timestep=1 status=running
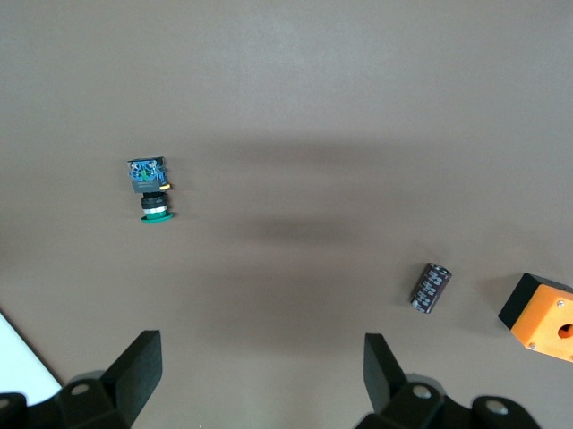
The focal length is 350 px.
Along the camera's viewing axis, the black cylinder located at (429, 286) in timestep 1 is 0.450 meters out.
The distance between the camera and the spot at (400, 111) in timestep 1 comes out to 0.403 meters.
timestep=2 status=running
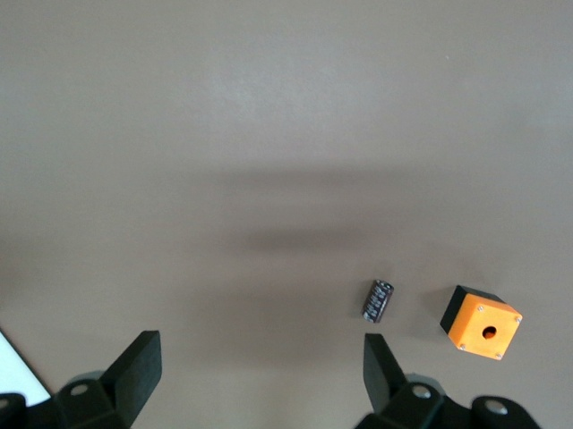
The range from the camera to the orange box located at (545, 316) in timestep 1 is 0.414 meters.
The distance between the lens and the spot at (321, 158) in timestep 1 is 0.423 meters.
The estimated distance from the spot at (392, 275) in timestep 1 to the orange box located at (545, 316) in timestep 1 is 0.183 meters.
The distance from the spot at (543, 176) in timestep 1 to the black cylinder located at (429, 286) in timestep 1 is 0.193 meters.
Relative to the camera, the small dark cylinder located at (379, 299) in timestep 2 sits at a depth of 0.530 meters.
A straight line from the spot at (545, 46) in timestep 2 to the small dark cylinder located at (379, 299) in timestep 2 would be 0.419 meters long.
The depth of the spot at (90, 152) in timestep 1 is 0.431 meters.
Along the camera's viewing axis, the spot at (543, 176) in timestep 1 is 0.422 meters out.
